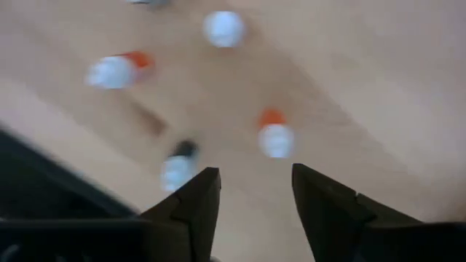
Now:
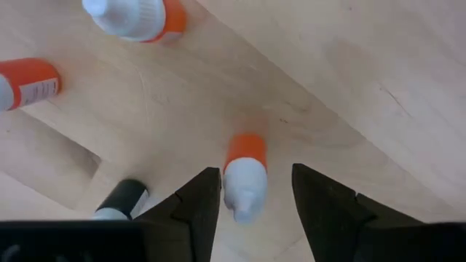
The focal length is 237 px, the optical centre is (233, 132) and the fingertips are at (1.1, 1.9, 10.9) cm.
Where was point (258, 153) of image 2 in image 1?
[281, 120]
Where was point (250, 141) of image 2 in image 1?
[274, 115]
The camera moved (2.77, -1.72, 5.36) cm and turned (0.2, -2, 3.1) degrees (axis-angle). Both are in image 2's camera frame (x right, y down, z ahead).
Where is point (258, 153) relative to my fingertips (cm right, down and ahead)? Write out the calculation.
Match in image 1: (281, 120)
Lens distortion: small
Without the rotation = (281, 120) rotated by (-0.2, 2, -3.1) degrees = (289, 118)
Shift in y = 118 − 153 = -35 px
Pixels from centre = 118 − 132 = -14 px
Depth = (focal length × move down − pixels from centre × move ahead) / shift = (237 × (-1.72) − (-14) × 5.36) / (-35) = (-407.64 − (-75.04)) / (-35) = -332.6 / (-35) = 9.5 cm
Right of the camera = (x − centre x) × depth / focal length = (258 − 233) × 9.5 / 237 = 1.0 cm
Down from the camera = (y − centre y) × depth / focal length = (153 − 132) × 9.5 / 237 = 0.8 cm
From the fingertips = (right, down, depth) − fingertips = (1.0, 0.8, 9.5) − (1.1, 1.9, 10.9) = (-0.1, -1.1, -1.4) cm
Would the fingertips close on that exact spot? maybe
